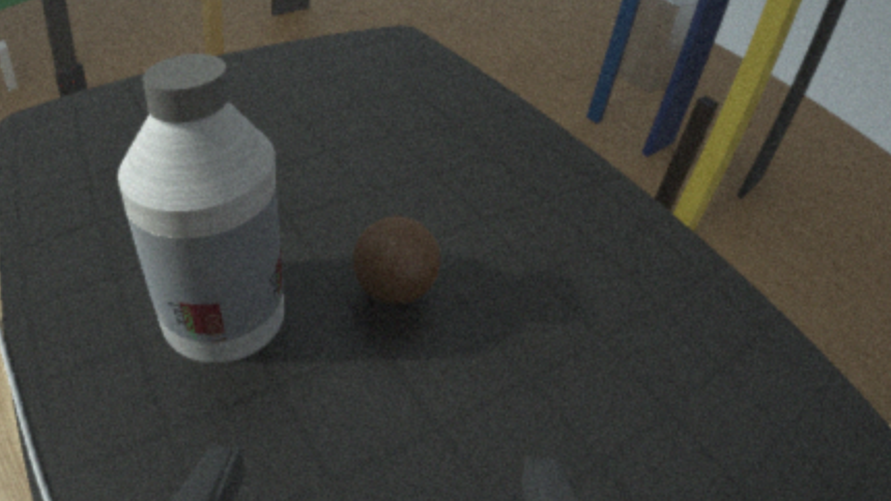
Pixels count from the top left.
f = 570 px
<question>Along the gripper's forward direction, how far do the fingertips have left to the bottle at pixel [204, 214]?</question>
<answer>3.0 inches</answer>
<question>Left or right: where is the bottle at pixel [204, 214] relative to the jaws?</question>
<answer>Left</answer>
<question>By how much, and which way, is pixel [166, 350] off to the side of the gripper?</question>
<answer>4.4 inches left</answer>
